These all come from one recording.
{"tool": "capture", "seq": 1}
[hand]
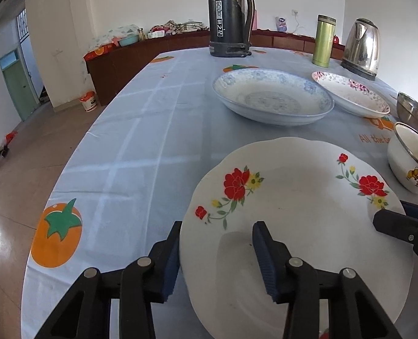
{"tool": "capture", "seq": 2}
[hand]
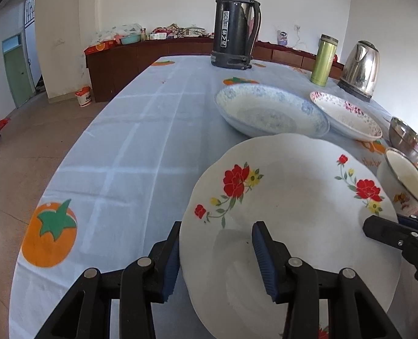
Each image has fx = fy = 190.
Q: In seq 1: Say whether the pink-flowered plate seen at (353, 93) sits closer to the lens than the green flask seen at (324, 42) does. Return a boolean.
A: True
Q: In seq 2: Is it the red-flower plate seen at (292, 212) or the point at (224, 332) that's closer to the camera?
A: Comparing the red-flower plate seen at (292, 212) with the point at (224, 332), the nearer to the camera is the point at (224, 332).
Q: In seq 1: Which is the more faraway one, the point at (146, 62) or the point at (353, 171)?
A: From the camera's viewpoint, the farther of the point at (146, 62) and the point at (353, 171) is the point at (146, 62).
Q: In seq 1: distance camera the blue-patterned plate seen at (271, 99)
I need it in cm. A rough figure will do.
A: Relative to the camera, the blue-patterned plate seen at (271, 99) sits at a depth of 26 centimetres.
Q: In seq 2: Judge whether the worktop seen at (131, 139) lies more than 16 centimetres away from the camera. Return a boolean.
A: True
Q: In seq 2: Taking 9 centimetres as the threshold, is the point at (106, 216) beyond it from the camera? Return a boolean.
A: True
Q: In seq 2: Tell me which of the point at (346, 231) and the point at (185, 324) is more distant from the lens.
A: Out of the point at (346, 231) and the point at (185, 324), the one further from the camera is the point at (346, 231).
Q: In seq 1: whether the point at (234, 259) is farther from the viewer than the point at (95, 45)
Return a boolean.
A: False
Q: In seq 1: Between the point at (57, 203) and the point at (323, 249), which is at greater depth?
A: Given the point at (57, 203) and the point at (323, 249), the farther one from the lens is the point at (57, 203).
